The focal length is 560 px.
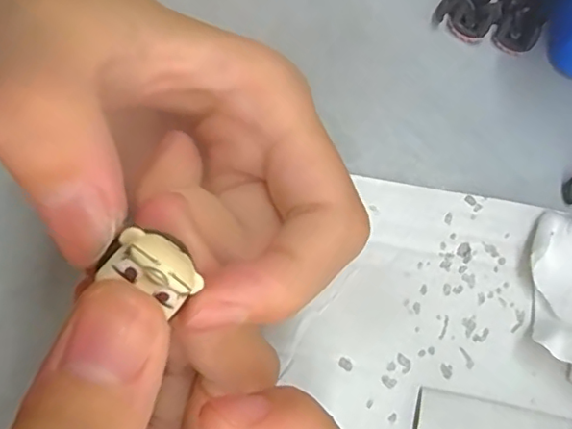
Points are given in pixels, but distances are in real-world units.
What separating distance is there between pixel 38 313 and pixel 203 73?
0.371 ft

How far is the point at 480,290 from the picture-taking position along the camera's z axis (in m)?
0.187

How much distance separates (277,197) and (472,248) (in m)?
0.096

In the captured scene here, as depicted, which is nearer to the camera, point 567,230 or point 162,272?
point 162,272

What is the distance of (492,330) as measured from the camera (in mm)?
182

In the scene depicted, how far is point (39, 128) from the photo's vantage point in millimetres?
91

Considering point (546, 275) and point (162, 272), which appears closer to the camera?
point (162, 272)

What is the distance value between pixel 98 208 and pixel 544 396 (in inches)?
5.95

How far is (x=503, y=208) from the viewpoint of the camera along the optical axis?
19.5 cm

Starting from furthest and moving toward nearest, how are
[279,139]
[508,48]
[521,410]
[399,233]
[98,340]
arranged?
[508,48] > [399,233] > [521,410] > [279,139] > [98,340]

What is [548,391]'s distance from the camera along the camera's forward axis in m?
0.174

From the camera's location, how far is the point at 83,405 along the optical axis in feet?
0.276

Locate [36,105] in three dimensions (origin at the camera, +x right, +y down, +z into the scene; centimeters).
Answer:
(-3.9, -1.7, 9.0)

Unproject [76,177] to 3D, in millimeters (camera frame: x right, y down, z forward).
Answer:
(-35, -6, 95)

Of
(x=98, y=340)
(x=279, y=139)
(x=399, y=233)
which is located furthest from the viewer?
(x=399, y=233)

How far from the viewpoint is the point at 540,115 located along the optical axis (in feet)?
0.690

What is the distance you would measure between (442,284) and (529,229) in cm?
3.8

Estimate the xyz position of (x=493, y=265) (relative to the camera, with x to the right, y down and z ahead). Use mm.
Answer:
(72, 18, 190)

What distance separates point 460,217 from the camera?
196mm

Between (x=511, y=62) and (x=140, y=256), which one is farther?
(x=511, y=62)

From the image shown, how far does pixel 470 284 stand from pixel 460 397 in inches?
1.49

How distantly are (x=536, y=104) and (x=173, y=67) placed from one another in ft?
0.495

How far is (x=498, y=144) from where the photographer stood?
208 millimetres
